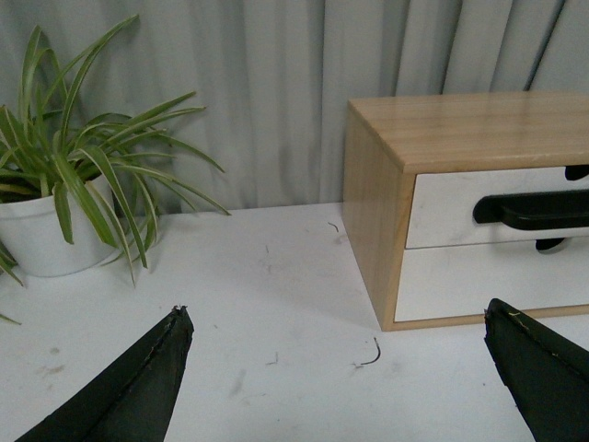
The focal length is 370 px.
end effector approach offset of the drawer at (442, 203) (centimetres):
22.2
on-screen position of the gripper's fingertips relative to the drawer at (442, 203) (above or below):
below
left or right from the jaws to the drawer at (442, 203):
right
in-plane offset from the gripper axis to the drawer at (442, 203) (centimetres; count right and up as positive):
(12.7, -8.0)
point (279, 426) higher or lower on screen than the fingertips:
lower
